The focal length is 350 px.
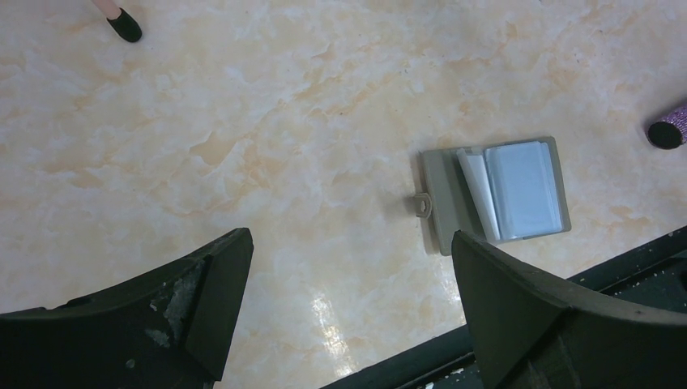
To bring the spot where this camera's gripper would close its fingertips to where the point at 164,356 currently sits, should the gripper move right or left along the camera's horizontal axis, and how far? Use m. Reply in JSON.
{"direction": "left", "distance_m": 0.044}

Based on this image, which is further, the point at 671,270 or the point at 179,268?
the point at 671,270

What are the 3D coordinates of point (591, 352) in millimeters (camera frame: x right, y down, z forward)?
(44, 28, 62)

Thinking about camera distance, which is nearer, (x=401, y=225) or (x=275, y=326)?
(x=275, y=326)

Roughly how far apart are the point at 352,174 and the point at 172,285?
0.269m

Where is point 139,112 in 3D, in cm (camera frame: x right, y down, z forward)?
(-19.6, -7.7, 32.5)

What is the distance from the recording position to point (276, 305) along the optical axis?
324 mm

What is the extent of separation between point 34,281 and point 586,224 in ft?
1.764

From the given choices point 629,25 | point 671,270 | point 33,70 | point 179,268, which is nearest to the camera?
point 179,268

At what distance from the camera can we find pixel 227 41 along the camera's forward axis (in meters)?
0.345

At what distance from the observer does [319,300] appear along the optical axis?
1.082ft

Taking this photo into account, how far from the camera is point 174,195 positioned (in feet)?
1.053

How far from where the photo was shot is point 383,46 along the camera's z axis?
1.211ft

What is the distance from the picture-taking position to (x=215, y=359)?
4.41 inches

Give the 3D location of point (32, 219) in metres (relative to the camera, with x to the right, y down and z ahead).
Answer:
(-0.276, 0.021, 0.301)

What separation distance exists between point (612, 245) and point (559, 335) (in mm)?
399

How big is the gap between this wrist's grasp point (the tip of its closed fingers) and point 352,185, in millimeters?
200

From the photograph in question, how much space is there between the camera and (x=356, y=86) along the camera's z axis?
0.359m

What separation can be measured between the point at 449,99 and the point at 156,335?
0.357m

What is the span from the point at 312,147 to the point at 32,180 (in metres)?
0.248

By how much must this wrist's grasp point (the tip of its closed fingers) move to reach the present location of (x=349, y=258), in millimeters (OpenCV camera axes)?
(0, 43, 189)

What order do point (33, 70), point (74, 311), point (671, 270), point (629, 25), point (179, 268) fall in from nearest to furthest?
1. point (74, 311)
2. point (179, 268)
3. point (33, 70)
4. point (671, 270)
5. point (629, 25)

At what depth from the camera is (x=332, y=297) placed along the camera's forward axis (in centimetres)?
33.2

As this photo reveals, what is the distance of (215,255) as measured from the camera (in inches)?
4.38

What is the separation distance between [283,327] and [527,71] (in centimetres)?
37.6

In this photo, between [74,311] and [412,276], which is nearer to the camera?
[74,311]

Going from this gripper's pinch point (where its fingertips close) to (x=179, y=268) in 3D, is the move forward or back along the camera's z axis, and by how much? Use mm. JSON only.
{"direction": "back", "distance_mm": 52}
